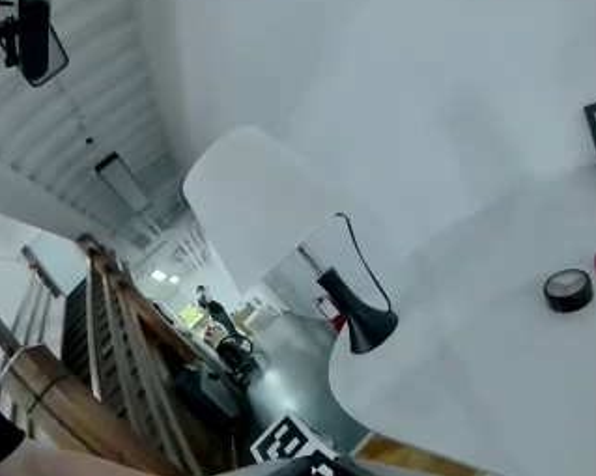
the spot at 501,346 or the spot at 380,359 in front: the spot at 501,346
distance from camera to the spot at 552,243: 301 millimetres
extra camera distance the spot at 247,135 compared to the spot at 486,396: 189 millimetres
